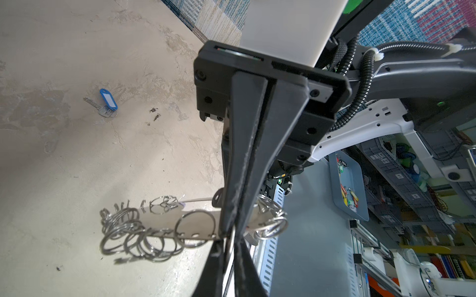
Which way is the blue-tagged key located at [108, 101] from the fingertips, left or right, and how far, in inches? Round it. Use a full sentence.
The lateral move that lines the hand up with the blue-tagged key located at [108, 101] is 9 inches left.
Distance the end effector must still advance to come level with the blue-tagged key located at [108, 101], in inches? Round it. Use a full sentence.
For the fingertips to be even with the blue-tagged key located at [108, 101], the arm must advance 11 inches.
